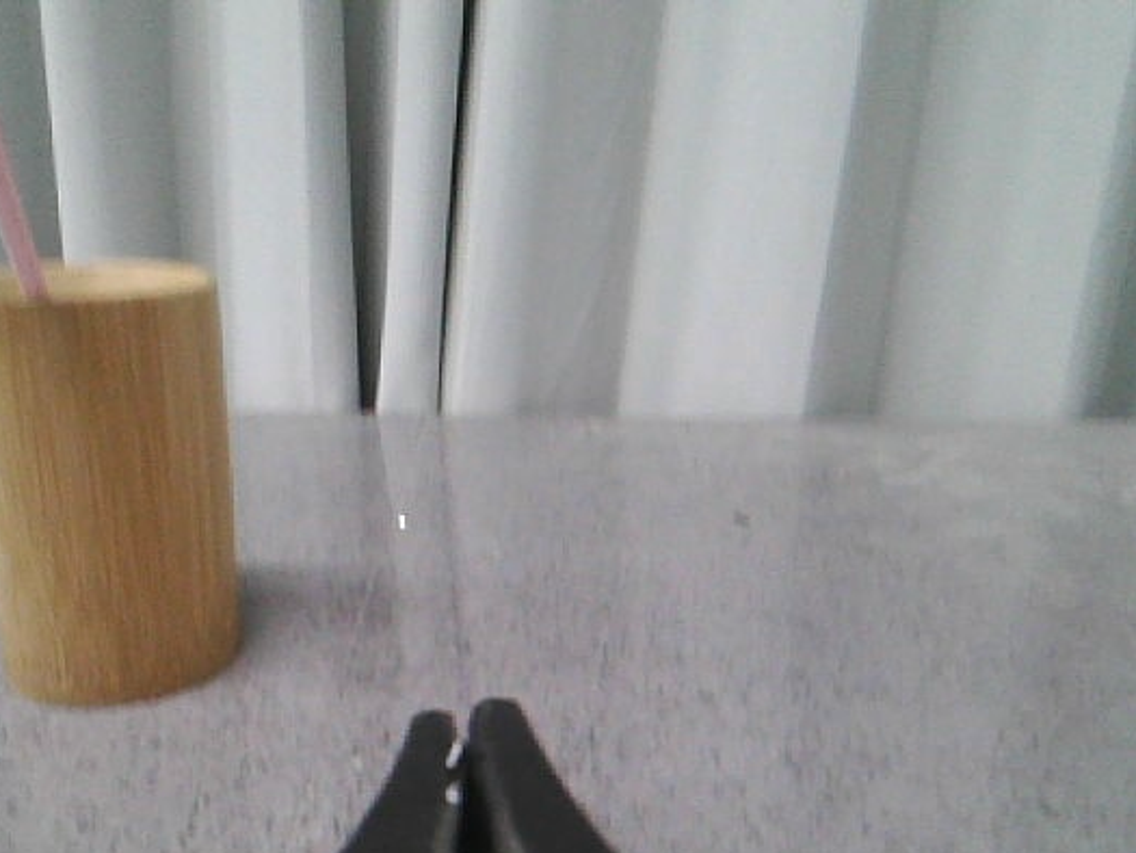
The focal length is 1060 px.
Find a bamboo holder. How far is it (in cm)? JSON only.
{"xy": [91, 421], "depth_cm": 31.3}
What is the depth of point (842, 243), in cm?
66.3
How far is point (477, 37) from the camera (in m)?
0.630
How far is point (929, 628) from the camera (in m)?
0.401
